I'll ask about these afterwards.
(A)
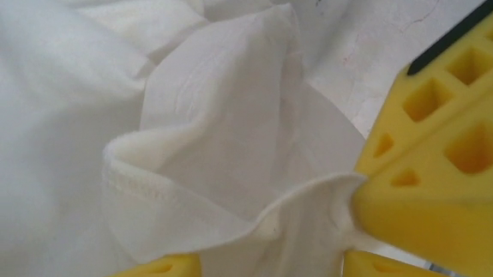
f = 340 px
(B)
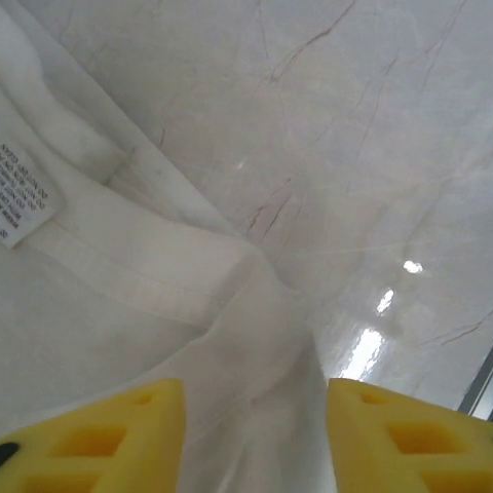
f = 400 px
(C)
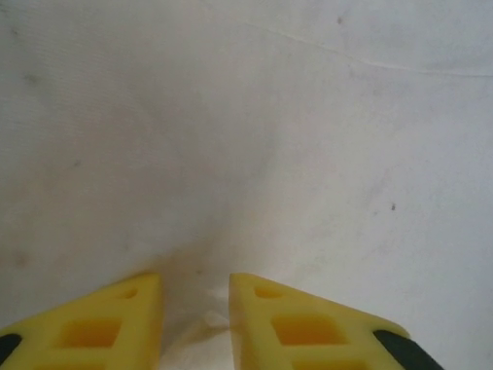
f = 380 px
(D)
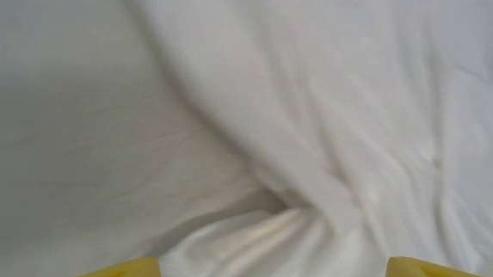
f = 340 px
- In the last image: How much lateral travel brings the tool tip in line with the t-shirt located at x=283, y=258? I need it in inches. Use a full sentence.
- Laterally, the t-shirt located at x=283, y=258 lies away from the gripper tips by 0.3 in right.
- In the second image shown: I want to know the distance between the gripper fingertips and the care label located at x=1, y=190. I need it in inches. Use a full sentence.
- The gap between the jaw tips and the care label located at x=1, y=190 is about 4.5 in.
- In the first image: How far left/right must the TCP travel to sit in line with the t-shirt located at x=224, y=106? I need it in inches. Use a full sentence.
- The lateral shift required before the jaws line up with the t-shirt located at x=224, y=106 is 0.6 in left.
